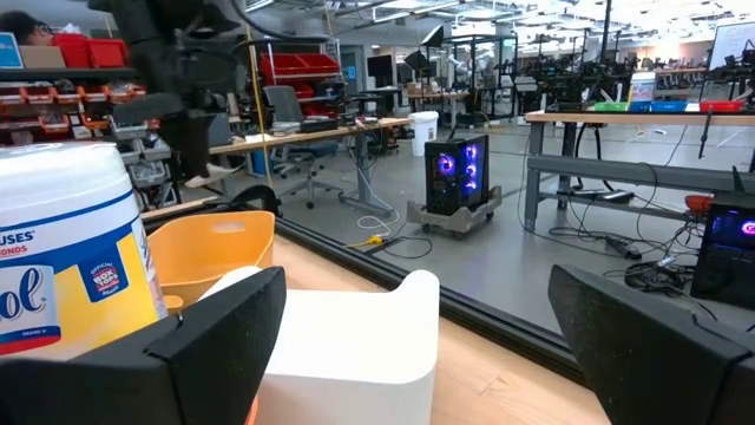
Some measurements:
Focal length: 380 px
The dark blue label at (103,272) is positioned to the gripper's left.
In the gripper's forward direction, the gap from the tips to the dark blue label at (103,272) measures 5.1 cm.
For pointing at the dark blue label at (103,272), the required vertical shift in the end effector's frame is down.
